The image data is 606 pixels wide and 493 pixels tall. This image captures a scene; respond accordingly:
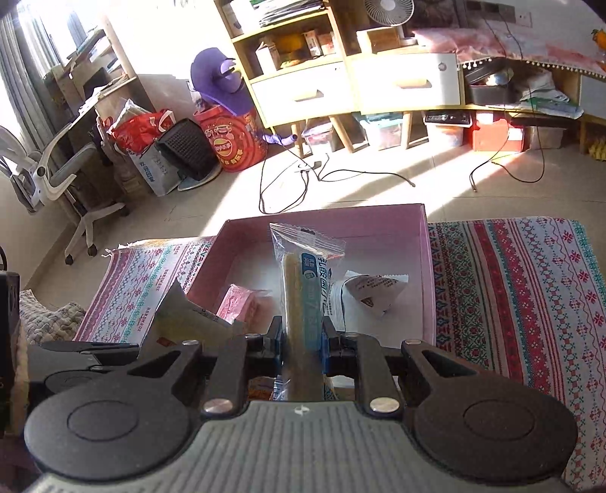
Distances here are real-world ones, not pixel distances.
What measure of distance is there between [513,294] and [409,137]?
92.3 cm

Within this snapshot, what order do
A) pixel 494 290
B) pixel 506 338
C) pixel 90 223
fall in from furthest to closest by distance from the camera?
pixel 90 223, pixel 494 290, pixel 506 338

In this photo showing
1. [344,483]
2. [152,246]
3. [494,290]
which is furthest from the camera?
[152,246]

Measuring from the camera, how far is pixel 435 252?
287 mm

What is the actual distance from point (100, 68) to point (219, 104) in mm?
1170

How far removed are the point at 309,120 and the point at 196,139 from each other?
64.5 cm

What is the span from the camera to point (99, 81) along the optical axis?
1266 millimetres

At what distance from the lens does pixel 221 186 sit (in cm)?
125.5

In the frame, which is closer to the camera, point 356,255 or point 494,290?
point 494,290

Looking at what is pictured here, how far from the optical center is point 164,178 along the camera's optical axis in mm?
1358

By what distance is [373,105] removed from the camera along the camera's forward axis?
2.900 ft

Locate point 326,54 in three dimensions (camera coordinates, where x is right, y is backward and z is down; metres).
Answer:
(0.098, -0.867, -0.771)

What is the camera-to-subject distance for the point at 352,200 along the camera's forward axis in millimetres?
901

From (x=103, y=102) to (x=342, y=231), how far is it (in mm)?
1585

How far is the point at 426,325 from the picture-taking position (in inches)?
8.79

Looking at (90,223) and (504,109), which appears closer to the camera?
(504,109)

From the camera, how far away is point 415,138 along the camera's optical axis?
100.9 centimetres

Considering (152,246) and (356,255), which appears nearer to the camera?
(356,255)

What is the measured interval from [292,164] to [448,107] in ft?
2.22

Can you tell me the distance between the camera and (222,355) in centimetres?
8.0

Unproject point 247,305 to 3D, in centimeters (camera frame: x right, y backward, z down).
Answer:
(-5.4, -28.2, 4.8)

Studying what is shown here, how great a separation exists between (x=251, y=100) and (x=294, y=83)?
281 mm

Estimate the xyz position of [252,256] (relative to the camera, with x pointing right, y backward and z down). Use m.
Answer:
(-0.063, -0.365, -0.002)
